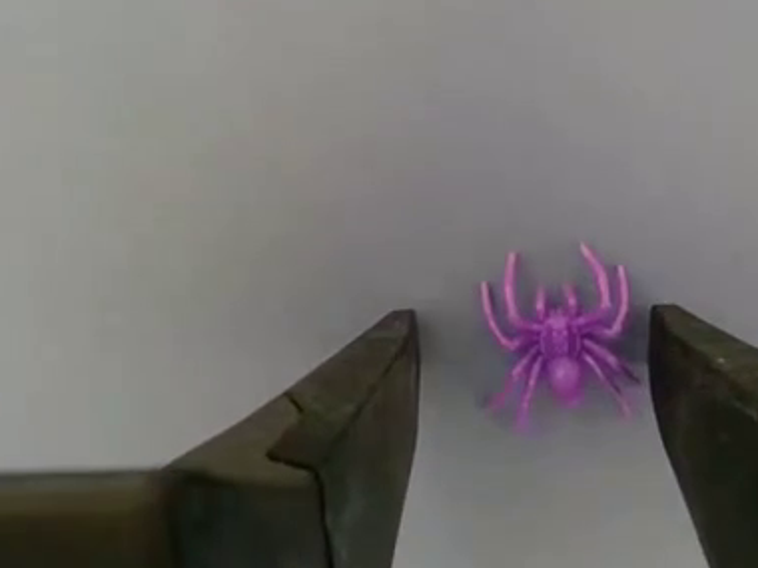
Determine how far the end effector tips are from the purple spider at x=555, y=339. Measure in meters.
0.004

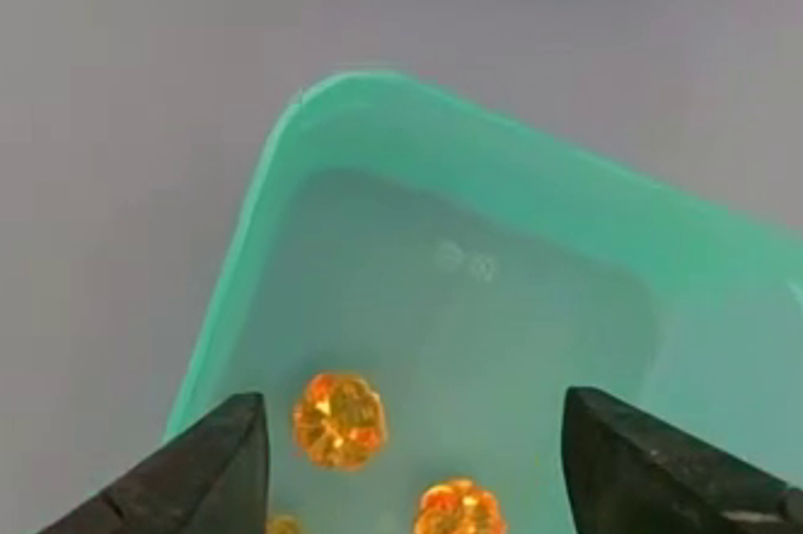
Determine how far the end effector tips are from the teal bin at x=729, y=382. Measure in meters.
0.115

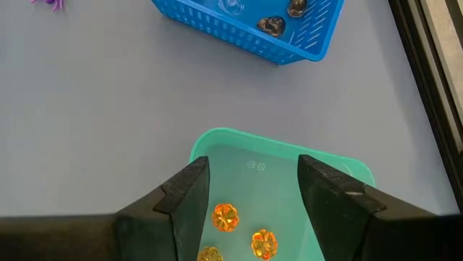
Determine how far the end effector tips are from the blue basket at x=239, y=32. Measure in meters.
0.117

